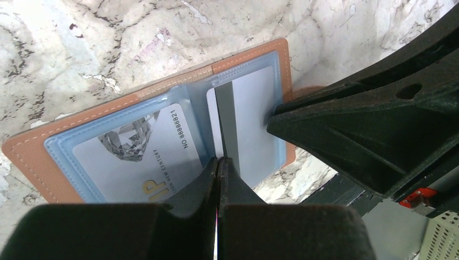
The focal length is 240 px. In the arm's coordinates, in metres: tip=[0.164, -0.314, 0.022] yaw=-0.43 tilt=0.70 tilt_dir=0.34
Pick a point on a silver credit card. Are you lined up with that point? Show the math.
Silver credit card: at (135, 157)
Spot straight below the gripper: (214, 156)
Gap right in the image ≈ -0.049 m
Gap up in the image ≈ 0.013 m
Image right, in the arm's axes = (cos(yaw), sin(yaw)) = (cos(-0.43), sin(-0.43)) = (0.909, -0.417)
Image up, in the arm's axes = (-sin(yaw), cos(yaw)) = (0.417, 0.909)
Move = gap right × image right + gap up × image up = -0.049 × (0.909, -0.417) + 0.013 × (0.417, 0.909) = (-0.039, 0.032) m
Goal = tip + move = (0.164, -0.314) + (-0.039, 0.032) = (0.125, -0.282) m
Distance to move = √((-0.039)² + 0.032²) = 0.050 m
Lined up (within 0.02 m)? 0.050 ≥ 0.02, so no
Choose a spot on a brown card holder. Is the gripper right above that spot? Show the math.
Brown card holder: at (32, 157)
Spot straight below the gripper: (214, 156)
Gap right in the image ≈ -0.091 m
Gap up in the image ≈ 0.023 m
Image right, in the arm's axes = (cos(yaw), sin(yaw)) = (cos(-0.43), sin(-0.43)) = (0.909, -0.417)
Image up, in the arm's axes = (-sin(yaw), cos(yaw)) = (0.417, 0.909)
Move = gap right × image right + gap up × image up = -0.091 × (0.909, -0.417) + 0.023 × (0.417, 0.909) = (-0.073, 0.059) m
Goal = tip + move = (0.164, -0.314) + (-0.073, 0.059) = (0.091, -0.255) m
Distance to move = √((-0.073)² + 0.059²) = 0.094 m
Lined up (within 0.02 m)? 0.094 ≥ 0.02, so no
